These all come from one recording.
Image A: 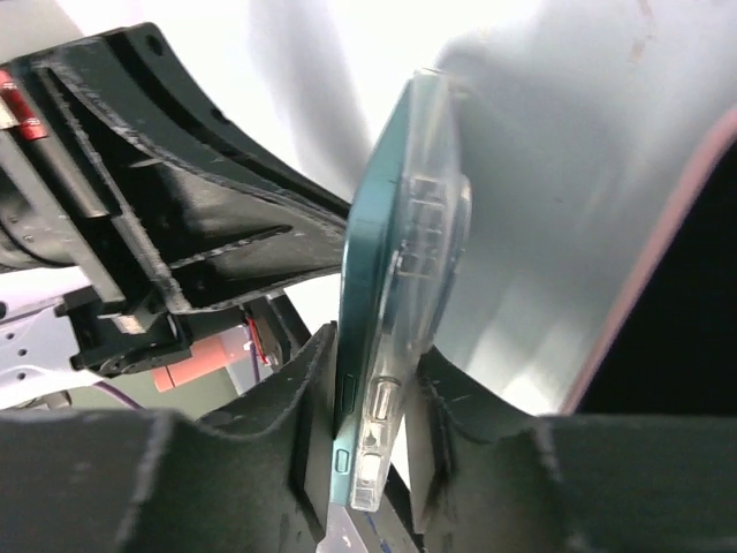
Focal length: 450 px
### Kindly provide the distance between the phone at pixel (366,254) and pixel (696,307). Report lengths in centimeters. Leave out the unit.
6.0

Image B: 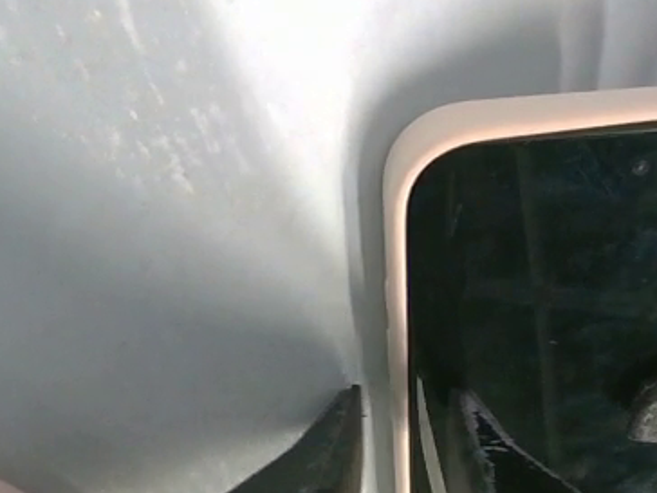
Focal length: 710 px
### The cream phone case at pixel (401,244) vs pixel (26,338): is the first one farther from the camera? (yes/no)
Yes.

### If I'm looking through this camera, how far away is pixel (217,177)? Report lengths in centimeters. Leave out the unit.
10.8

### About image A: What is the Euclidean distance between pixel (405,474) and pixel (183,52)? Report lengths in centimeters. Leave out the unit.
37.4

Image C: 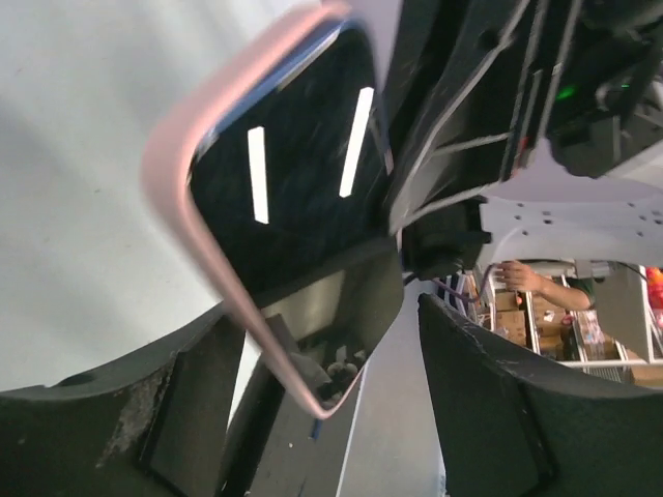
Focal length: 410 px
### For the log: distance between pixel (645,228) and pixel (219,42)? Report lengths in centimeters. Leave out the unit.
43.2

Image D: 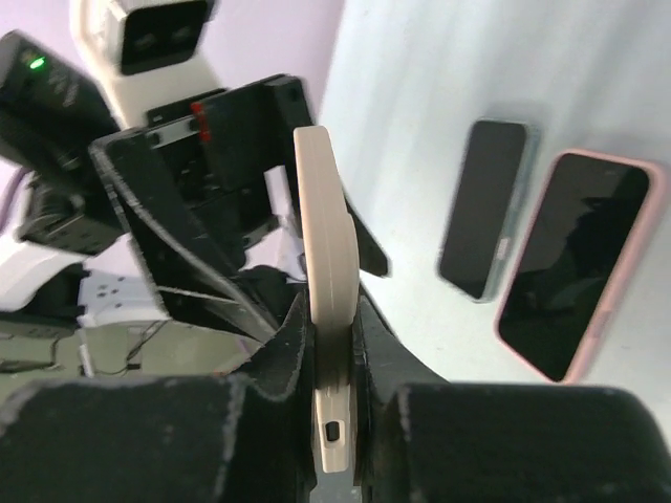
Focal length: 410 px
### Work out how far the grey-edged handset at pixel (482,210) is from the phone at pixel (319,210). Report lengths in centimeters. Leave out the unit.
26.6

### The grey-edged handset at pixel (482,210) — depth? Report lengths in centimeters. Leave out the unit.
34.4

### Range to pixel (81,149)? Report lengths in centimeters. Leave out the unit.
23.6

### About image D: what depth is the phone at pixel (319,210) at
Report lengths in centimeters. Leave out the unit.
11.1

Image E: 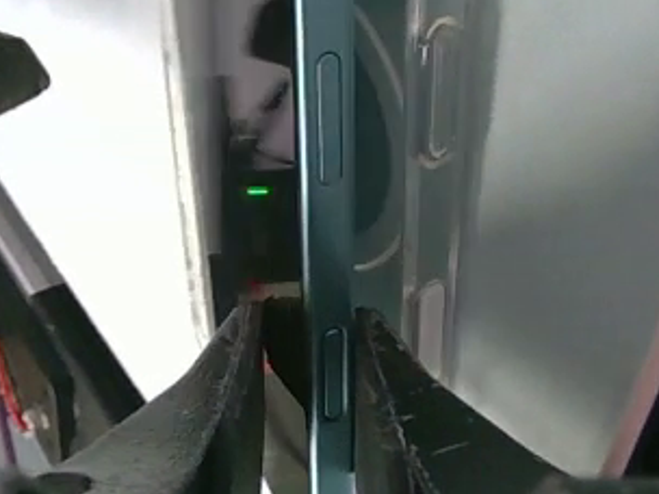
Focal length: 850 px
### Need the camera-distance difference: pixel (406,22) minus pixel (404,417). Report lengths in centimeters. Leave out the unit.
3.0

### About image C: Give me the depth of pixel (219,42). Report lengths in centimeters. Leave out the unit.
33.1

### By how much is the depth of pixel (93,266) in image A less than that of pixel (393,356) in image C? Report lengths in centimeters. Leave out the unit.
41.2

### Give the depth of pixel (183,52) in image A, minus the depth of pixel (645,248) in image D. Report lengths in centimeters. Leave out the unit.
14.5

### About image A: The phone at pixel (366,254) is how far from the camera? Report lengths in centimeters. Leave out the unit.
9.5

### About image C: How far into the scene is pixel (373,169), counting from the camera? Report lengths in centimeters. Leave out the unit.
13.8

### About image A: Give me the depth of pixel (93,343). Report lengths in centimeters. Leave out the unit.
36.2

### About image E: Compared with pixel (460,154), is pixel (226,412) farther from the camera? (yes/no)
No.

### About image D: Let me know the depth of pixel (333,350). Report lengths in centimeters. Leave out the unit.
11.7

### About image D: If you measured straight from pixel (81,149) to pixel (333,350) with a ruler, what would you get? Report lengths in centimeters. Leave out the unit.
21.0

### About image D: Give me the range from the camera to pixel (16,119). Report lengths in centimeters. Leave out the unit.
21.2

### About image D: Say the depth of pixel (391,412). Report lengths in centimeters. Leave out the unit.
4.5

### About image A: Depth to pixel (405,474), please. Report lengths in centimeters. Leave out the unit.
26.2

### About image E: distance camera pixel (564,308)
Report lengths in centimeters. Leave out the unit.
11.9

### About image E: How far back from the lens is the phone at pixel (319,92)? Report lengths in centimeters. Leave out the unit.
11.7

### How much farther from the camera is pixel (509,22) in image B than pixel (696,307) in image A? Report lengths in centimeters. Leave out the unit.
5.8

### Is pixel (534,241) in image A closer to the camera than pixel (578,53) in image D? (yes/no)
Yes.

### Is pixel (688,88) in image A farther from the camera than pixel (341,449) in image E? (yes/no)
No.

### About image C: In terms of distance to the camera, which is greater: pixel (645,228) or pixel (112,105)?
pixel (645,228)

